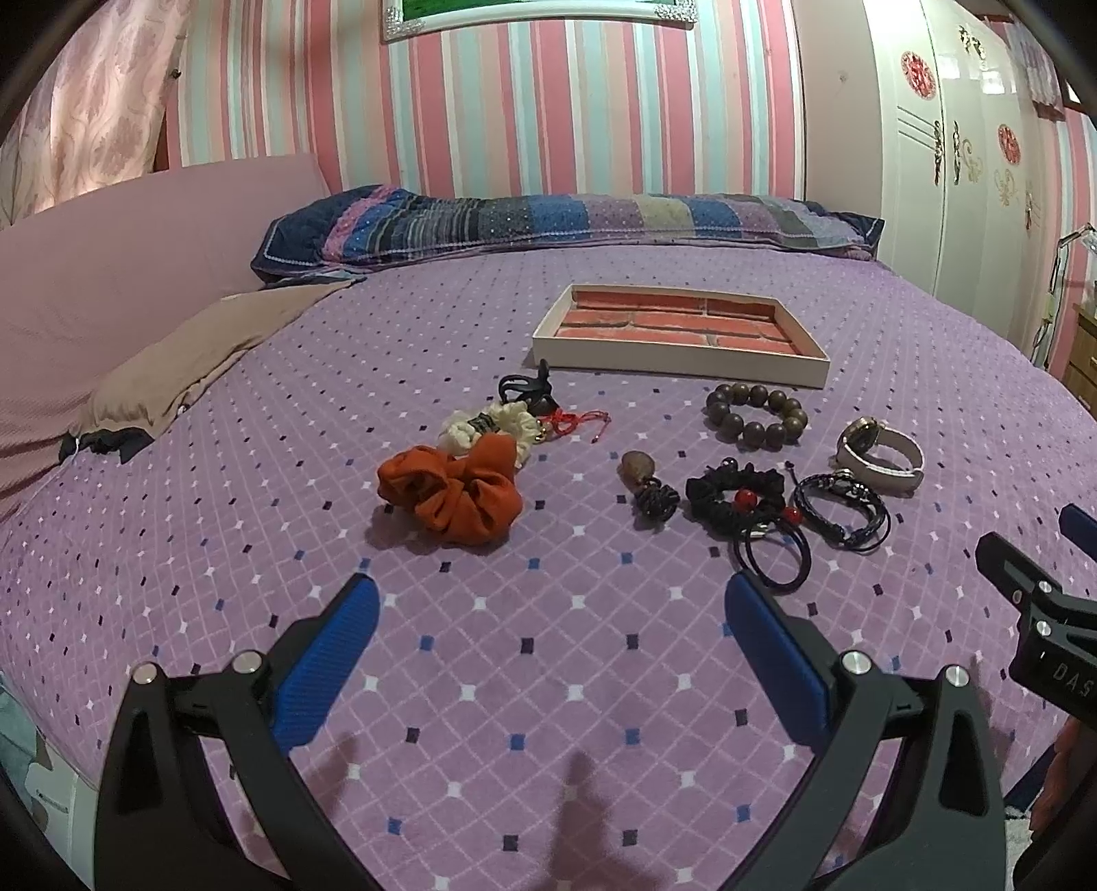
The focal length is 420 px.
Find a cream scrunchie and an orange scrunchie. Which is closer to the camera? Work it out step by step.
Cream scrunchie: pixel (512, 419), depth: about 32.8 cm
Orange scrunchie: pixel (466, 499), depth: about 24.1 cm
Comparison: 24.1 < 32.8
Answer: orange scrunchie
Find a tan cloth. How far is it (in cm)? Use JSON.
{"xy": [203, 335], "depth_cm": 65.4}
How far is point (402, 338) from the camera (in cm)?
58.4
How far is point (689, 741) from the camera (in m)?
0.152
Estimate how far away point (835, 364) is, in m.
0.448
